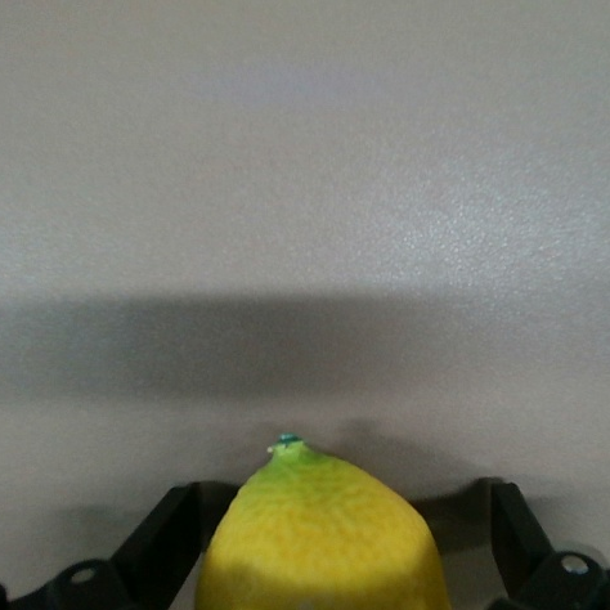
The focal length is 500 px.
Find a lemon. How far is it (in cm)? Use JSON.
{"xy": [314, 541], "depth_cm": 11.1}
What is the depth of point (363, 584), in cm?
10.6
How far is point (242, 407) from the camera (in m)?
0.145
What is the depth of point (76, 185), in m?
0.141
